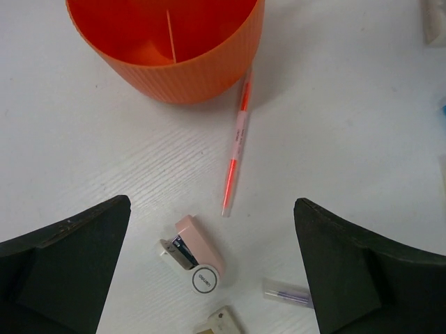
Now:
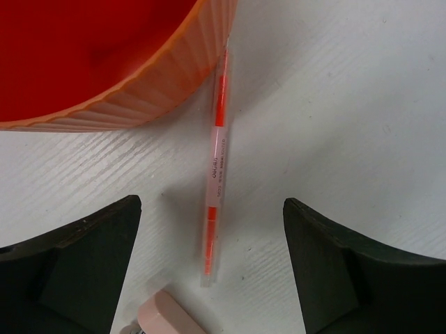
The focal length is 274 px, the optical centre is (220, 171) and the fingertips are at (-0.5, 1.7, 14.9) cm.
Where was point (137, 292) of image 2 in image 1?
[172, 217]
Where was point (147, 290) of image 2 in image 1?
[180, 215]
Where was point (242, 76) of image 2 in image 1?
[259, 84]
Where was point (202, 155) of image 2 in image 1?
[229, 132]
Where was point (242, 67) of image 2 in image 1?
[259, 78]
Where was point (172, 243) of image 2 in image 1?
[202, 185]
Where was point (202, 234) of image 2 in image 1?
[224, 180]
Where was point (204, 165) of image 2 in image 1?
[229, 137]
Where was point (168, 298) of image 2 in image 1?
[196, 222]
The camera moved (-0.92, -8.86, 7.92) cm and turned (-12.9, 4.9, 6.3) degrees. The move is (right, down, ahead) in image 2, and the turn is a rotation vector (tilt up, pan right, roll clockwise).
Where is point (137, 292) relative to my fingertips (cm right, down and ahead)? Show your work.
In image 1: (172, 217)
Lens distortion: small
With the camera's turn undone = (172, 217) rotated by (12.9, -4.9, -6.3) degrees = (150, 162)
Parallax in y = 162 - 292 = -130 px
Pixels from centre = 162 - 171 = -9 px
Depth = (focal length · move down - pixels from centre · move ahead) / parallax = (274 · (-8.86) - (-9) · 7.92) / (-130) = (-2427.64 - (-71.28)) / (-130) = -2356.36 / (-130) = 18.1 cm
Right of the camera ≈ -5.6 cm
Down from the camera ≈ 8.2 cm
Offset = (right, down, depth) - fingertips = (-5.6, 8.2, 18.1) - (-0.5, 1.7, 14.9) = (-5.1, 6.5, 3.2) cm
Between the fingers? no
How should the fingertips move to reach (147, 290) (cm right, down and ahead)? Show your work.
In image 1: (180, 215)
Lens distortion: small
With the camera's turn undone = (180, 215) rotated by (12.9, -4.9, -6.3) degrees = (158, 159)
Parallax in y = 159 - 290 = -131 px
Pixels from centre = 159 - 171 = -12 px
Depth = (focal length · move down - pixels from centre · move ahead) / parallax = (274 · (-8.86) - (-12) · 7.92) / (-131) = (-2427.64 - (-95.04)) / (-131) = -2332.6 / (-131) = 17.8 cm
Right of the camera = (x - centre x) · depth / focal length = (147 - 220) · 17.8 / 274 = -4.7 cm
Down from the camera = (y - centre y) · depth / focal length = (290 - 171) · 17.8 / 274 = 7.7 cm
Offset = (right, down, depth) - fingertips = (-4.7, 7.7, 17.8) - (-0.5, 1.7, 14.9) = (-4.2, 6.0, 2.9) cm
Between the fingers? no
